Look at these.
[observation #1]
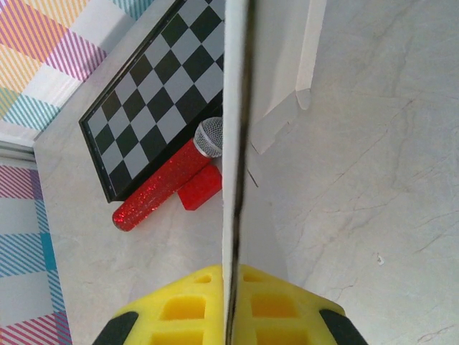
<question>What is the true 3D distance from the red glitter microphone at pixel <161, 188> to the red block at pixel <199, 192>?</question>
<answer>roughly 5.7 centimeters</answer>
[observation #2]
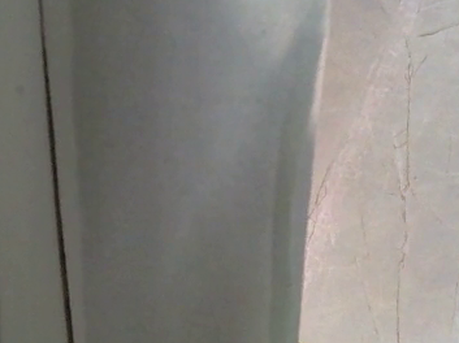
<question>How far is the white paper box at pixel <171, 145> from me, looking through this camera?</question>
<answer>roughly 5.7 centimeters</answer>
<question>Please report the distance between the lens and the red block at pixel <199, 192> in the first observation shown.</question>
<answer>roughly 37.0 centimeters</answer>
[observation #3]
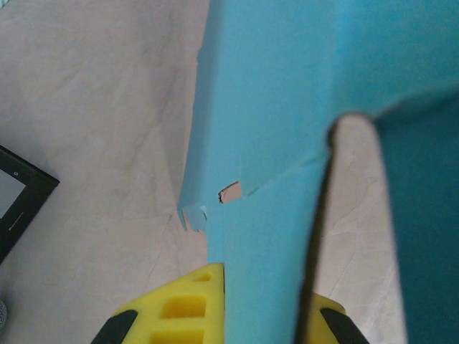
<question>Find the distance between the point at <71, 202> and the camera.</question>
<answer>roughly 33.5 centimeters</answer>
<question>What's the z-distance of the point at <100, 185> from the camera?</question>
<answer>roughly 33.9 centimeters</answer>
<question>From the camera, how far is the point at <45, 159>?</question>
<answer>roughly 35.5 centimeters</answer>
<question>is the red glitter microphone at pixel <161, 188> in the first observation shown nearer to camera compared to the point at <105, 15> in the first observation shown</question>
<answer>yes</answer>
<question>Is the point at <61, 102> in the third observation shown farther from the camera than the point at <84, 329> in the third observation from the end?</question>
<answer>no</answer>
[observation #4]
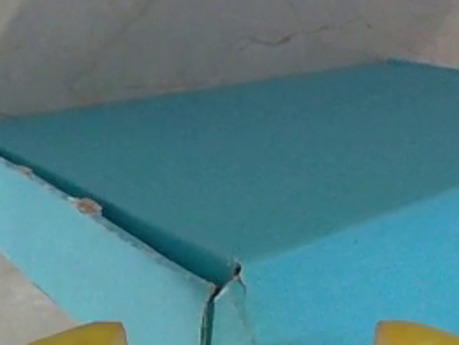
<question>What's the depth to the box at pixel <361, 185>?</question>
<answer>roughly 14.8 centimeters</answer>
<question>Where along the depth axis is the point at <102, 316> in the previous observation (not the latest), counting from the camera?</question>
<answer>roughly 29.6 centimeters</answer>
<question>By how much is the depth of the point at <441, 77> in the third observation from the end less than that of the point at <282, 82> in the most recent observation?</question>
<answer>7.9 centimeters</answer>
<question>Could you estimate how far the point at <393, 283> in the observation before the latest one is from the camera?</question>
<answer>roughly 28.4 centimeters</answer>
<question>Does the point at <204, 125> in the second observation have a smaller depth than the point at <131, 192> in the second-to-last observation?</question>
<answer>yes</answer>
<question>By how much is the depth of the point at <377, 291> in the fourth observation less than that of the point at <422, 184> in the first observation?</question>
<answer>13.7 centimeters</answer>
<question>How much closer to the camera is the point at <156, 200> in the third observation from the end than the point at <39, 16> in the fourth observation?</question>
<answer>15.5 centimeters</answer>
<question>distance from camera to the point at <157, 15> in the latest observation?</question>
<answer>roughly 23.8 centimeters</answer>
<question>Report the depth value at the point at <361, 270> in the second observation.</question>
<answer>roughly 19.8 centimeters</answer>
